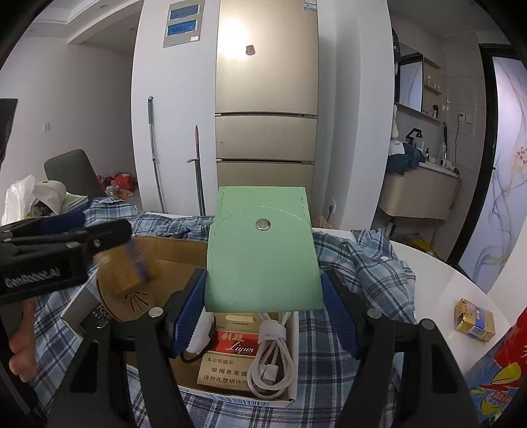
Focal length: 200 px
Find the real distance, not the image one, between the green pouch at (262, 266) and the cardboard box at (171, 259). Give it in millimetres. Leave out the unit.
213
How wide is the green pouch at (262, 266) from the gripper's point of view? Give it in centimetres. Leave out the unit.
6.8
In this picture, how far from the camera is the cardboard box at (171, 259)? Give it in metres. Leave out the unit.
0.278
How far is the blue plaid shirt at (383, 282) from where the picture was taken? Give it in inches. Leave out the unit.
7.8
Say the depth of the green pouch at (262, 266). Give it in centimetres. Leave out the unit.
11.8
